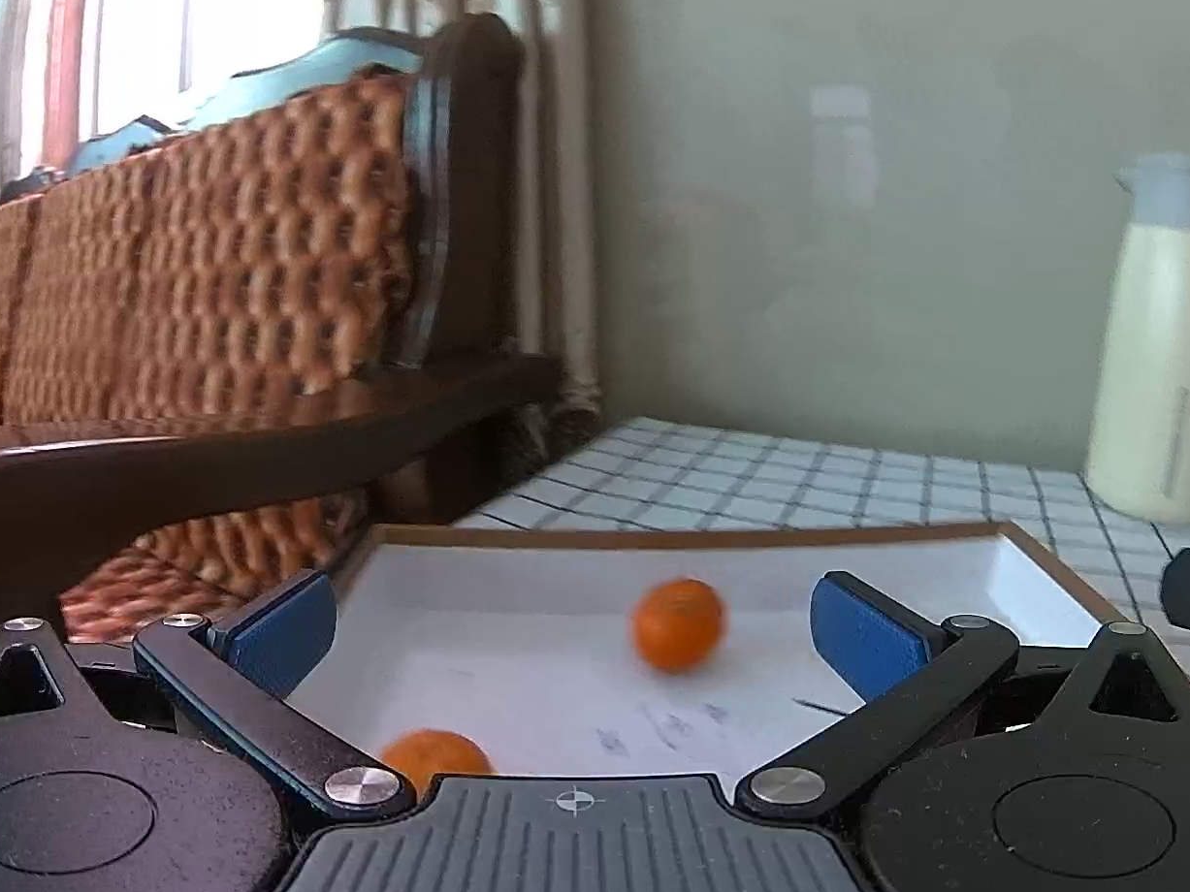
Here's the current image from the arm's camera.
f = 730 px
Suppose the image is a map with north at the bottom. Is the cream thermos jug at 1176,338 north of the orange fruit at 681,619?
no

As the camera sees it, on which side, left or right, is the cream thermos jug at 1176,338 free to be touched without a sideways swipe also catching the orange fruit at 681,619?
right

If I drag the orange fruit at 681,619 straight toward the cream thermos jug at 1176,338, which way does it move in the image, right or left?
right

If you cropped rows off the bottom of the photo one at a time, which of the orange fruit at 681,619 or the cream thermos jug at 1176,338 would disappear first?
the orange fruit

